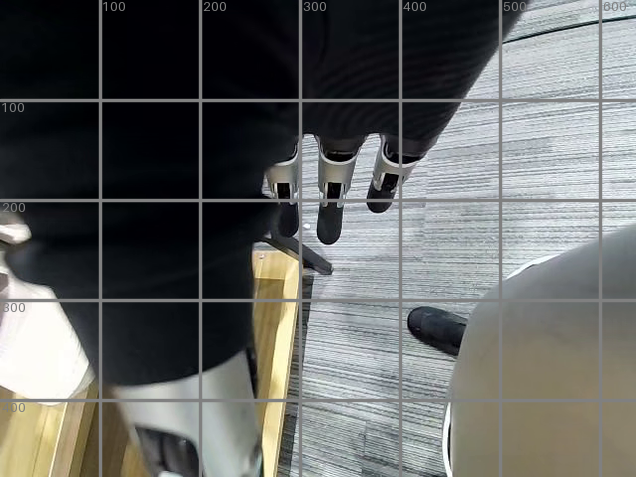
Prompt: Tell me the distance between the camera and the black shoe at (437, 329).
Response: 50.8 cm

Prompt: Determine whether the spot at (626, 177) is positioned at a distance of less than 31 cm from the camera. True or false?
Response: False

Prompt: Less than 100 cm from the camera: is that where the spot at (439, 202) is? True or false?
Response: True

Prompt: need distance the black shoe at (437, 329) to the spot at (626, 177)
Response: 39.1 cm

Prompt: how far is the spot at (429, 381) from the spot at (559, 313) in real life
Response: 44.3 cm

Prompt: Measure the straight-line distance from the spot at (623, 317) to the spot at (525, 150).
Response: 56.0 cm

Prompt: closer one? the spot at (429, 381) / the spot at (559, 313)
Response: The spot at (559, 313)

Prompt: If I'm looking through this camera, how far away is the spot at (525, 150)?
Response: 54.7 cm

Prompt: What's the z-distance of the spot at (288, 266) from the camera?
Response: 56.9 cm

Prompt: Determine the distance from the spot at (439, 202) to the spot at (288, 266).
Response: 31.9 cm

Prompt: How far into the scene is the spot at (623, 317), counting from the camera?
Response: 10.9 cm

